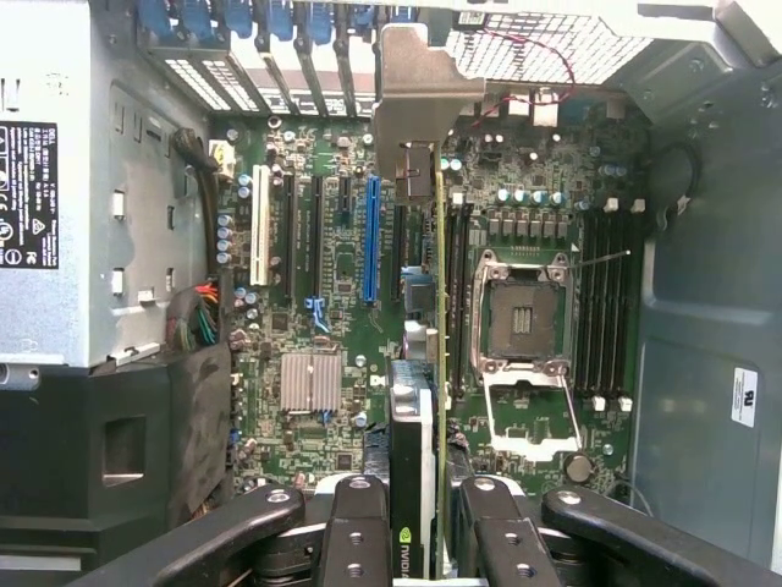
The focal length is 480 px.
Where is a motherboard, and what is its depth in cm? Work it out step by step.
Position in the image: (332, 262)
Edge pixels: (233, 311), (636, 296)
Apparent span = √((636 − 233)² + (311 − 296)²) = 403 px
Physical span ≈ 30.6 cm
Depth = focal length × physical span / apparent span = 480 × 30.6 / 403 = 36.4 cm
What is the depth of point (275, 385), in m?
0.364
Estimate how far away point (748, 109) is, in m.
0.261
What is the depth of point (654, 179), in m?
0.352
